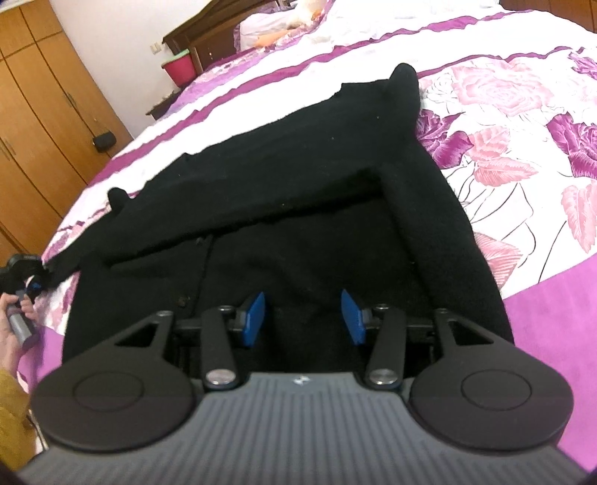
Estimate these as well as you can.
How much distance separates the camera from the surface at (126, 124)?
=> roughly 232.0 cm
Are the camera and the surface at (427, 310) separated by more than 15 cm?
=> no
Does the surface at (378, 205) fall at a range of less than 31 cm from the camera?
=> yes
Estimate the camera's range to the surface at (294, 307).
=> roughly 14.9 cm
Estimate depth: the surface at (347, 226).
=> roughly 16.9 cm
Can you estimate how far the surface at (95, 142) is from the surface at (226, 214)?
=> roughly 260.0 cm
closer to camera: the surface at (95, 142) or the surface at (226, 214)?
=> the surface at (226, 214)
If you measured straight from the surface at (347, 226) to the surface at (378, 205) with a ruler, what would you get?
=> roughly 2.4 cm
